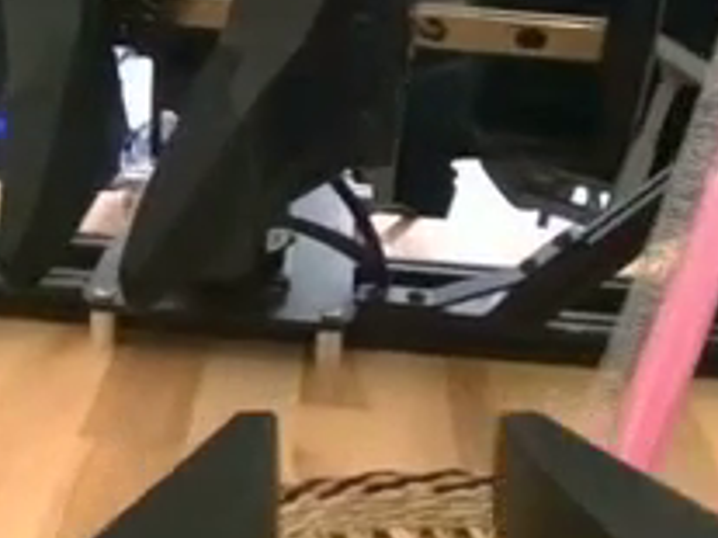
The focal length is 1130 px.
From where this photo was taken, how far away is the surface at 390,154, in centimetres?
about 25.1 cm

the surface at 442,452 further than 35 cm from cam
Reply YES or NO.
YES

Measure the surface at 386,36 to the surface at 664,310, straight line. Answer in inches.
about 4.3 in

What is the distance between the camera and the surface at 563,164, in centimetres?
about 24.2 cm

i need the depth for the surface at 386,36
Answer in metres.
about 0.226 m

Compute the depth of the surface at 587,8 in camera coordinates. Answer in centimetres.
about 22.3 cm

